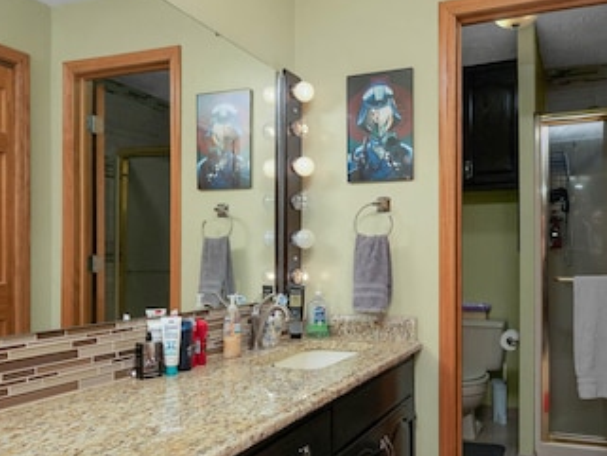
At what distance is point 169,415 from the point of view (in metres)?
1.16

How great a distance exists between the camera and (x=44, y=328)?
4.48 feet

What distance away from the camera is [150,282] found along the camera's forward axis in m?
1.72

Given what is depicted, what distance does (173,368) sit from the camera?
1.59 metres

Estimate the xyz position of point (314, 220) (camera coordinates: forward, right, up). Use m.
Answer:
(2.36, 0.06, 0.03)

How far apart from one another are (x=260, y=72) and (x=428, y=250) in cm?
100

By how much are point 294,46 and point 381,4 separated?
437 millimetres

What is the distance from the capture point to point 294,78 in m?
2.40

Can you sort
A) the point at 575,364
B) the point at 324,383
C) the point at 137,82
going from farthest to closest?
the point at 575,364
the point at 137,82
the point at 324,383

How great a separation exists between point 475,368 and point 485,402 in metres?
0.47

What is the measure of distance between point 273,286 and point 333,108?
0.82m

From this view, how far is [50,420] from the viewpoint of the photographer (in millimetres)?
1160

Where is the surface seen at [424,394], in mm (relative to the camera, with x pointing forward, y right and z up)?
(2088, 507, -693)

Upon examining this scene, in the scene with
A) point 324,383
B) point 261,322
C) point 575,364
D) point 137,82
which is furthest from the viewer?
point 575,364

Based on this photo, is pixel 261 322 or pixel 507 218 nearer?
pixel 261 322

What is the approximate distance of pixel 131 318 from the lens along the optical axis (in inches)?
64.0

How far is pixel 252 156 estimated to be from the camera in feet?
7.11

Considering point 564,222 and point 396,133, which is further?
point 564,222

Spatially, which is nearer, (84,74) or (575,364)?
(84,74)

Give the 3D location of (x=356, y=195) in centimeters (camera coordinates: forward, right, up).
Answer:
(227, 24, 13)

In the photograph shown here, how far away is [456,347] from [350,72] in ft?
4.13

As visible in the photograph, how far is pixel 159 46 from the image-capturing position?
1777 millimetres

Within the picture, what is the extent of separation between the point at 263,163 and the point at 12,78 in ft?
3.37
